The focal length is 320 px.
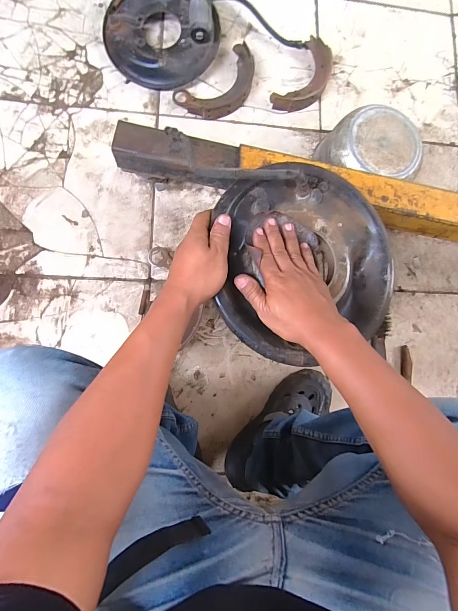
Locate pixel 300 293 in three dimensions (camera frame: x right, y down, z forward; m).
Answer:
(0.082, -0.014, 0.367)

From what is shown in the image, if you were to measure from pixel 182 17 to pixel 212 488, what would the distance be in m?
0.961

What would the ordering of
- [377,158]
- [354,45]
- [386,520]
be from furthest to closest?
[354,45] → [377,158] → [386,520]

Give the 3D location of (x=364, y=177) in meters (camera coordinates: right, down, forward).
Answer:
(0.260, -0.246, 0.618)

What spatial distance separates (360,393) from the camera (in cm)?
31.7

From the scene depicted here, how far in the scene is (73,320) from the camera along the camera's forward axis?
26.76 inches

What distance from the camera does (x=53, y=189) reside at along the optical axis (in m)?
0.708

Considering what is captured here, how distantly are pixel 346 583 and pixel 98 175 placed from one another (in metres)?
0.807

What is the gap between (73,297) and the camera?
687mm

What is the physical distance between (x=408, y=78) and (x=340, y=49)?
19.7cm

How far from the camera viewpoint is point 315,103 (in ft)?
2.641

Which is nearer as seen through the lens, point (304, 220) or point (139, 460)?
point (139, 460)

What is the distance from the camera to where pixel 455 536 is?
24.8 cm

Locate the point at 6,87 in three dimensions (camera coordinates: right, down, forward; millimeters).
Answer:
(-497, -486, 721)

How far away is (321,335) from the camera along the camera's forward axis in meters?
0.342

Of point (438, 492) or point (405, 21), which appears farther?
point (405, 21)

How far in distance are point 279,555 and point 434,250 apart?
0.772 m

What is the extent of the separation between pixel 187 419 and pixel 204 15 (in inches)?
33.69

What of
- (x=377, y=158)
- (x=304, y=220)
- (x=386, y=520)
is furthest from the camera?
(x=377, y=158)

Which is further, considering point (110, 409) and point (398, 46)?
point (398, 46)

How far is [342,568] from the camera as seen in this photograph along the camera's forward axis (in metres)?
0.327

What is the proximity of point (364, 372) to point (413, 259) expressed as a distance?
1.993ft

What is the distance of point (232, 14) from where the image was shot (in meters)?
0.805
